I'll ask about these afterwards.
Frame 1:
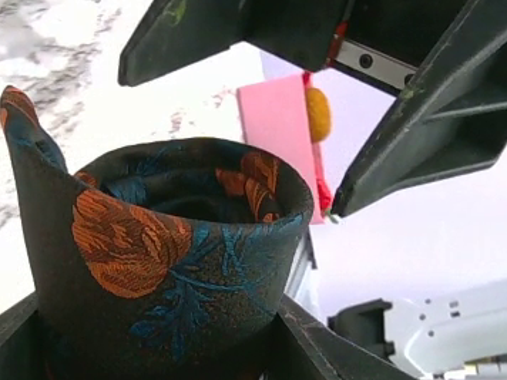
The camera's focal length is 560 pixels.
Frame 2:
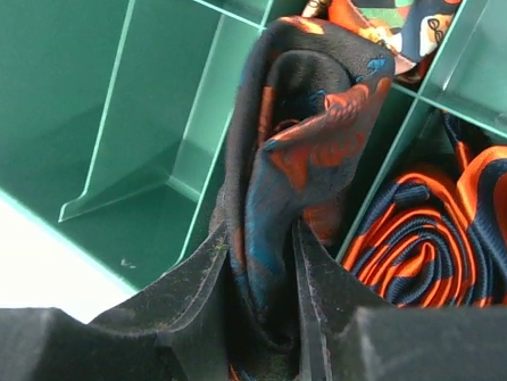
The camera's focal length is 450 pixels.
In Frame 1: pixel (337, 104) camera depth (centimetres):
80.6
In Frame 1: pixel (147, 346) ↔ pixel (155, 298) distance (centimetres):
1.2
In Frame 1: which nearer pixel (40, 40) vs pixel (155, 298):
pixel (155, 298)
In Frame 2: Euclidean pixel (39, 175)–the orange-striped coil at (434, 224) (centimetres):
19.4
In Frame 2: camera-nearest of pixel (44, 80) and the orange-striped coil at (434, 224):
orange-striped coil at (434, 224)
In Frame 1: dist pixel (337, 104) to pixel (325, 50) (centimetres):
58.0
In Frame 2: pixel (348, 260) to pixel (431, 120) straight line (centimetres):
7.4
